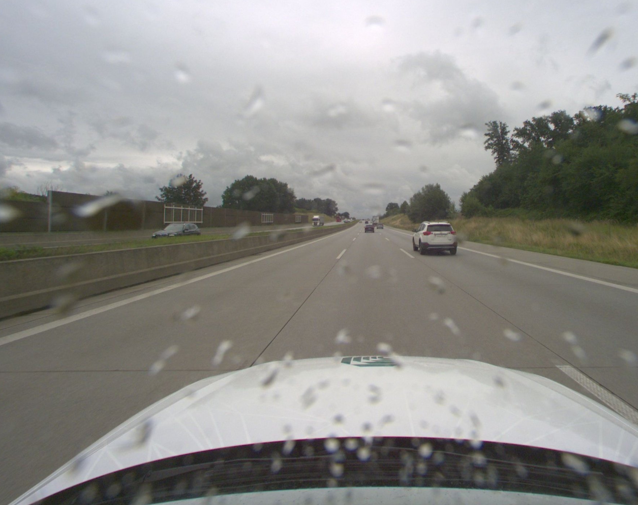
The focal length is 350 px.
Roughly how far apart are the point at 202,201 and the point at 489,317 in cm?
6319

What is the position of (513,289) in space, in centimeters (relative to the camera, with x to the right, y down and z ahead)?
(444, 85, 755)

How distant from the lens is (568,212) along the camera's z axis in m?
44.0

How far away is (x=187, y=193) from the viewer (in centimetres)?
5962

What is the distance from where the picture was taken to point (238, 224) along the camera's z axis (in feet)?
243

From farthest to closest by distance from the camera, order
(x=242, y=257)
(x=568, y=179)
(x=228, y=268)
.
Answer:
1. (x=568, y=179)
2. (x=242, y=257)
3. (x=228, y=268)

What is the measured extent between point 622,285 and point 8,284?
41.8 ft

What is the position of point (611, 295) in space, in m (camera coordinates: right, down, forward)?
(6.12, 0.91, 6.70)

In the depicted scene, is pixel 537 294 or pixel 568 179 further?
pixel 568 179

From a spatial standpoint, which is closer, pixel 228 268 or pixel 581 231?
pixel 228 268

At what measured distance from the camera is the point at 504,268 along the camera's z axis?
11.3 m

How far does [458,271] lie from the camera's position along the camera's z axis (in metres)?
10.9

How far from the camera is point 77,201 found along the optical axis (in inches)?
1367

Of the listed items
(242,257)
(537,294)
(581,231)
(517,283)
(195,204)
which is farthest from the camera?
(195,204)

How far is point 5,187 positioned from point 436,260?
63.7 m

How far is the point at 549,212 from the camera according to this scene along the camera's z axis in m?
50.0

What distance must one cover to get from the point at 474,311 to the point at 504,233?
32.1m

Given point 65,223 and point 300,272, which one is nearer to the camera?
point 300,272

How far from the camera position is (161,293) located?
8.80 meters

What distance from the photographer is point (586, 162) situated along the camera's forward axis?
39007mm

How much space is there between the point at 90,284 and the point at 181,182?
180 feet

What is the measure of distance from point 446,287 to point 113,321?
6754mm

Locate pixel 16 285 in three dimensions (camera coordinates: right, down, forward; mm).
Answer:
(-5409, 543, 7289)
